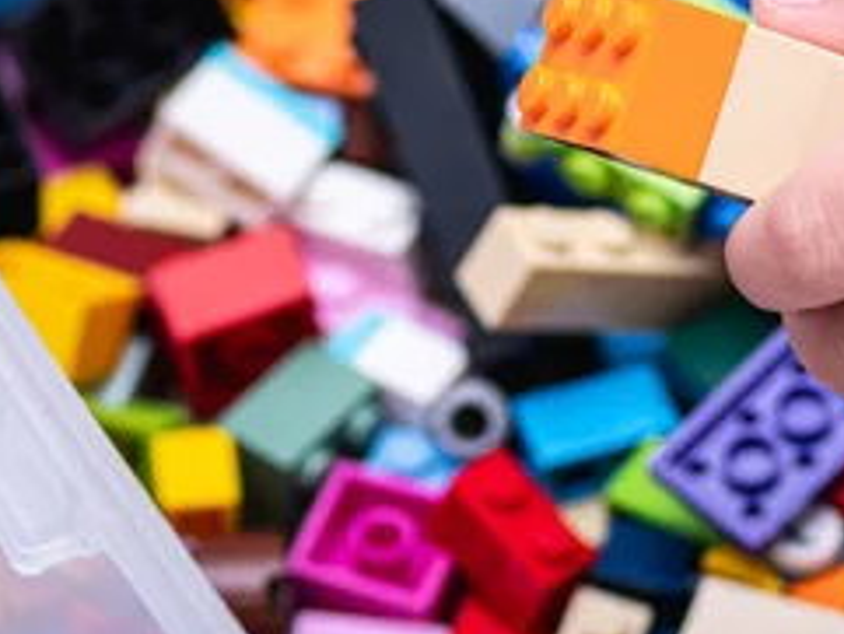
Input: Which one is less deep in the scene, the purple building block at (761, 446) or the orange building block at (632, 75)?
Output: orange building block
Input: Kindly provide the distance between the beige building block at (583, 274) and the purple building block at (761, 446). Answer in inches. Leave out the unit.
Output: 1.1
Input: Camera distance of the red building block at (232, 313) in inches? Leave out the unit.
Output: 15.8
